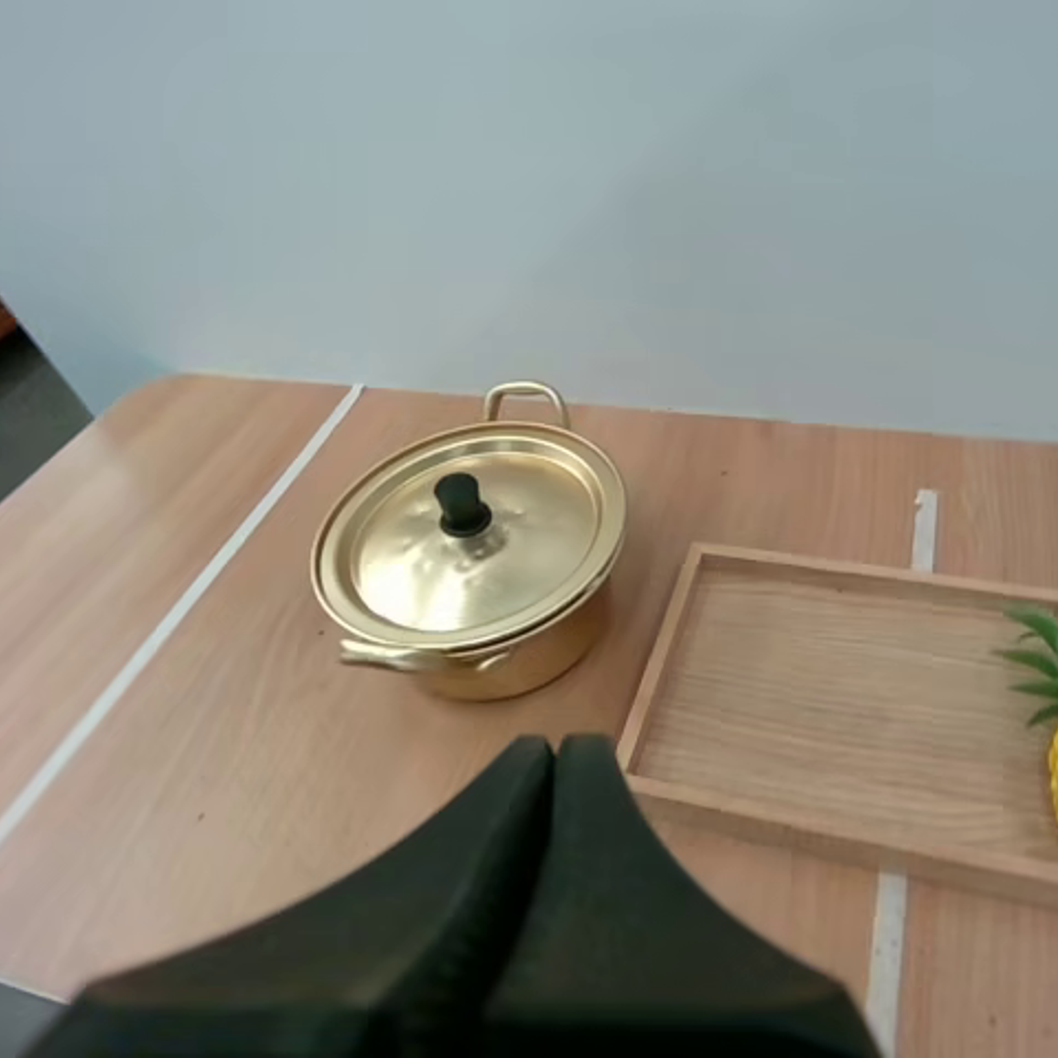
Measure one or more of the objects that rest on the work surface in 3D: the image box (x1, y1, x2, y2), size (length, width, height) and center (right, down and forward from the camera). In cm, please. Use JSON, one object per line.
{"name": "gold pot with lid", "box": [311, 381, 628, 701], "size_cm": [16.5, 16.2, 9.7], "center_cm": [-2.6, 1.6, 48.1]}

